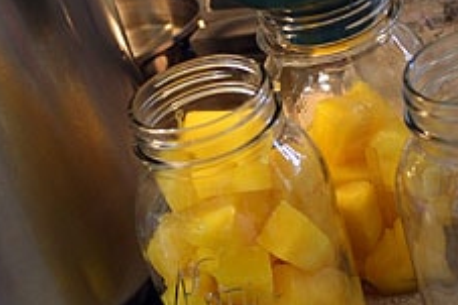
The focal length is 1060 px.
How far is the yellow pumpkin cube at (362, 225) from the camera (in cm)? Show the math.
Opposite edges: (342, 183), (367, 255)
Actual size ~ 4.7 cm
Size in the image = sqrt((367 - 342)**2 + (255 - 183)**2) = 76 px
Depth = focal length * actual size / size in the image = 1060 * 4.7 / 76 = 65.6 cm
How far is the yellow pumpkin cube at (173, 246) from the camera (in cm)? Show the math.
Opposite edges: (170, 212), (170, 286)
Actual size ~ 4.1 cm
Size in the image = 286 - 212 = 74 px
Depth = focal length * actual size / size in the image = 1060 * 4.1 / 74 = 58.7 cm
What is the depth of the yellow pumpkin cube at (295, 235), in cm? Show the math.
Opposite edges: (267, 219), (331, 262)
Actual size ~ 4.2 cm
Size in the image = sqrt((331 - 267)**2 + (262 - 219)**2) = 77 px
Depth = focal length * actual size / size in the image = 1060 * 4.2 / 77 = 57.8 cm
